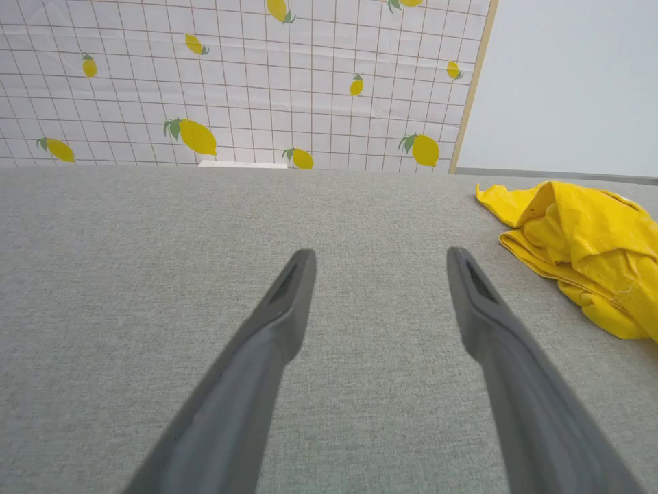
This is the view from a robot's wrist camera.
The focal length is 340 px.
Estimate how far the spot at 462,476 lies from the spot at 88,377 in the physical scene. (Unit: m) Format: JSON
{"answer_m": 0.188}
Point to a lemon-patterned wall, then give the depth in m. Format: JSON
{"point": [206, 83], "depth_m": 0.796}
